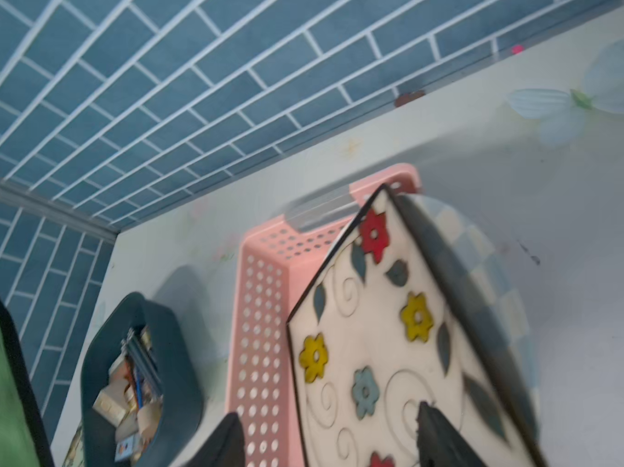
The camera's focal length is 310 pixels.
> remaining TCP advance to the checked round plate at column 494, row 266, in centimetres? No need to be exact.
10 cm
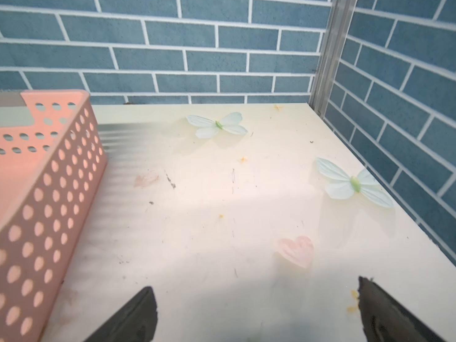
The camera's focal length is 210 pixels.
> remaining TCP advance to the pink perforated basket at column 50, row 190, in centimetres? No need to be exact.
7 cm
